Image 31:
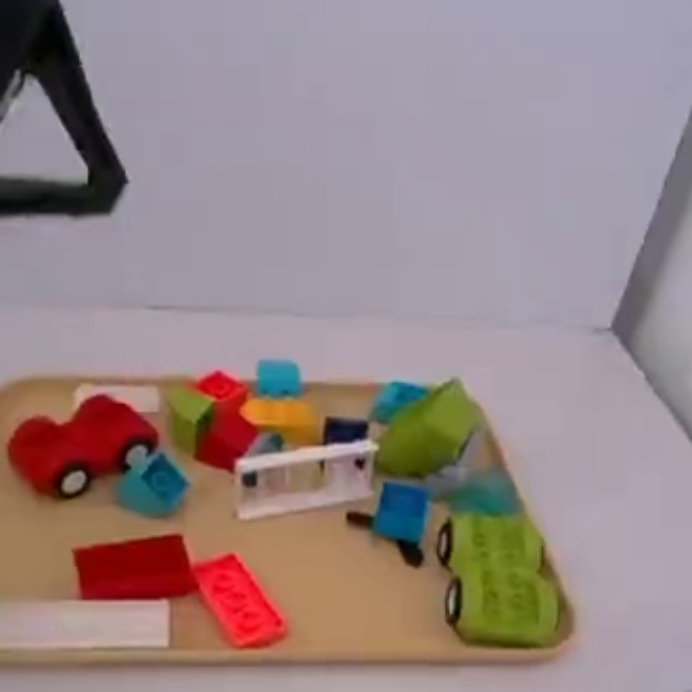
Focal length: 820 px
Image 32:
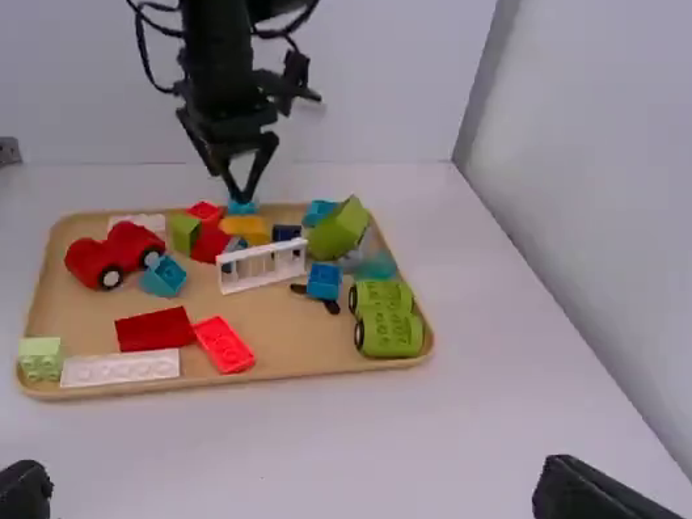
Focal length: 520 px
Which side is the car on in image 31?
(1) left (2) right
(1)
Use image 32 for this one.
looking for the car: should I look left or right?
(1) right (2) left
(2)
